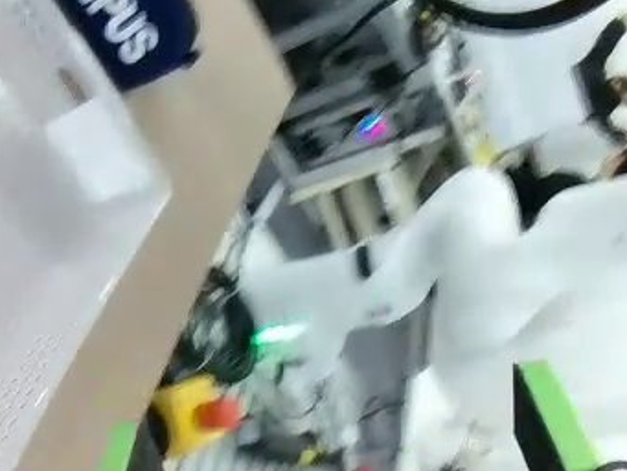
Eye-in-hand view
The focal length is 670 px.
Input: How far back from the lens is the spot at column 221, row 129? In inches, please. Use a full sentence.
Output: From the lens, the spot at column 221, row 129 is about 30.4 in away.
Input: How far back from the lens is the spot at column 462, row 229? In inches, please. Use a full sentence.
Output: From the lens, the spot at column 462, row 229 is about 31.2 in away.
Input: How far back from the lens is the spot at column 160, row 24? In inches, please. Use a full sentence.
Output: From the lens, the spot at column 160, row 24 is about 22.9 in away.
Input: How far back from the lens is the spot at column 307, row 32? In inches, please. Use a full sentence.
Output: From the lens, the spot at column 307, row 32 is about 102.0 in away.
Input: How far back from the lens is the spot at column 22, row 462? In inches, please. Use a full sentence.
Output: From the lens, the spot at column 22, row 462 is about 16.4 in away.
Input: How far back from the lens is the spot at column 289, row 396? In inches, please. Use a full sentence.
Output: From the lens, the spot at column 289, row 396 is about 37.3 in away.
